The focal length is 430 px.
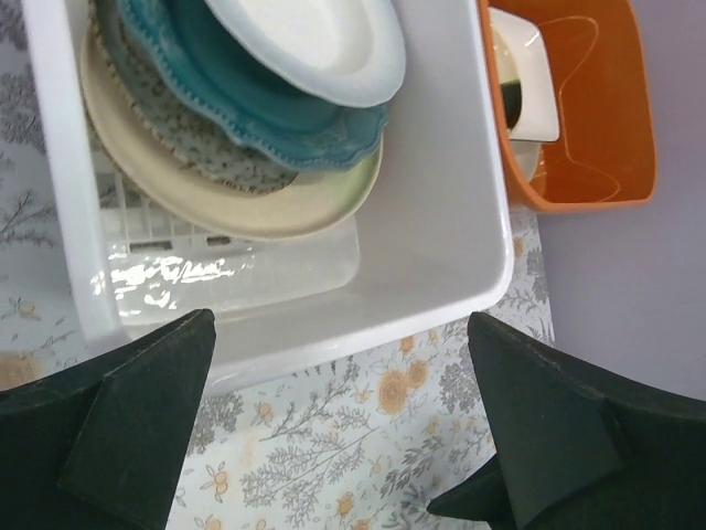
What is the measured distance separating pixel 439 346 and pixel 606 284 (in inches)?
13.27

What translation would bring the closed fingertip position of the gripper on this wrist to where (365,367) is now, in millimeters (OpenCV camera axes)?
(23, 81, 291)

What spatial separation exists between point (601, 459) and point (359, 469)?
0.389 metres

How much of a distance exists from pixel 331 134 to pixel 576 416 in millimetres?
257

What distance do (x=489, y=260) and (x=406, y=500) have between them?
29.6 cm

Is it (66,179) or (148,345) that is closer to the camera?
(148,345)

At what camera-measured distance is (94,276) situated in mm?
146

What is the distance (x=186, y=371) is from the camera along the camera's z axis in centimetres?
12.6

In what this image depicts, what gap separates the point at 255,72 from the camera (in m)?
0.275

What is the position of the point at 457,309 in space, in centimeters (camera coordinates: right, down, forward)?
(7.0, 2.5, 27.0)

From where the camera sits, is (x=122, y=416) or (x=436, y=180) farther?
(x=436, y=180)

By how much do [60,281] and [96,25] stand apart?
15.7cm

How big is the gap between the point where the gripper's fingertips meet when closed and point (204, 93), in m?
0.161

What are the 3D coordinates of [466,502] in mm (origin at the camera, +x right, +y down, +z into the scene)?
(117, 225, 413)

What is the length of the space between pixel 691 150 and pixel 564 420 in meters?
0.658

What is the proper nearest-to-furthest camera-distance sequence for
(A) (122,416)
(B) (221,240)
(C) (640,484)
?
(C) (640,484)
(A) (122,416)
(B) (221,240)

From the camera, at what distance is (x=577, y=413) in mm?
81

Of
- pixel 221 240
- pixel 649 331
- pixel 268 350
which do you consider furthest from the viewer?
pixel 649 331

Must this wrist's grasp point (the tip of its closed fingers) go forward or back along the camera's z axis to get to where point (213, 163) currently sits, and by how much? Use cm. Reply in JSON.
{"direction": "forward", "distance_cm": 11.9}

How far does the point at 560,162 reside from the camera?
25.20 inches

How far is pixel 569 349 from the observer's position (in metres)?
0.723

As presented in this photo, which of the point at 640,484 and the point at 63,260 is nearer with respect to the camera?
the point at 640,484

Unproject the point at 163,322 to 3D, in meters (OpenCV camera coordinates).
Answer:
(-0.127, 0.038, 0.302)

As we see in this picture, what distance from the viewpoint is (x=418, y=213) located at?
356 mm

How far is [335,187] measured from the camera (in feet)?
1.032

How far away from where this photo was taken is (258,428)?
361 mm

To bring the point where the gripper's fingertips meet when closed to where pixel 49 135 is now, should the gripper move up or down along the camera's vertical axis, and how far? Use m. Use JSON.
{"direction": "up", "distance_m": 0.062}
